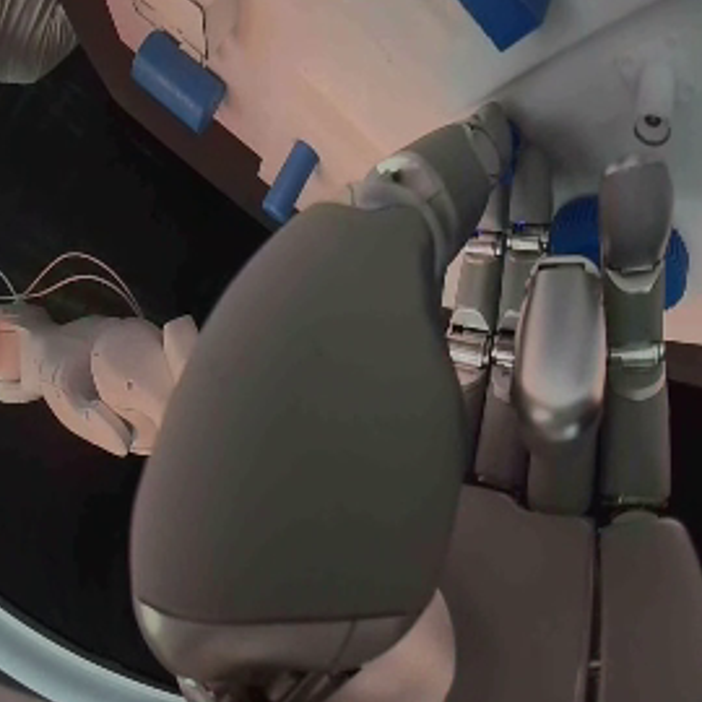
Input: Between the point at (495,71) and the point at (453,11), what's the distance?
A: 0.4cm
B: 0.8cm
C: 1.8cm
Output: C
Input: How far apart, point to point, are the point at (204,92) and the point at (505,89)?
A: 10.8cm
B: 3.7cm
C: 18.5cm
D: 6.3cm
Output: C
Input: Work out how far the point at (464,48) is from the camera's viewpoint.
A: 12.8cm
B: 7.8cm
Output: B
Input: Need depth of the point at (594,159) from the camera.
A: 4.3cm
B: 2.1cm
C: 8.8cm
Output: C
